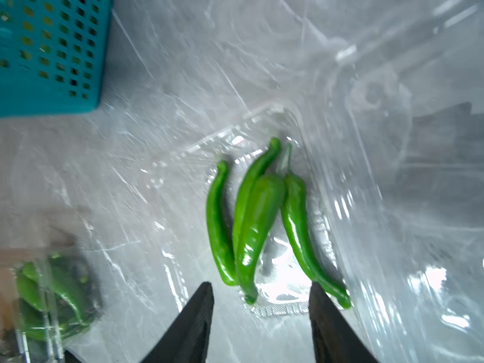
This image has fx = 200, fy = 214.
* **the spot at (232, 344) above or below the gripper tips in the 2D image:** below
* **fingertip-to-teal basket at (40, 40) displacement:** 19.4cm to the left, then 10.8cm up, then 14.5cm forward
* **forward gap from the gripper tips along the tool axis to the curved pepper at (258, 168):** 8.5cm
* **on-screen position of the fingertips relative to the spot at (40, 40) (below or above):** below
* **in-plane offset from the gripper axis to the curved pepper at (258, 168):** 0.2cm to the left, then 2.2cm up
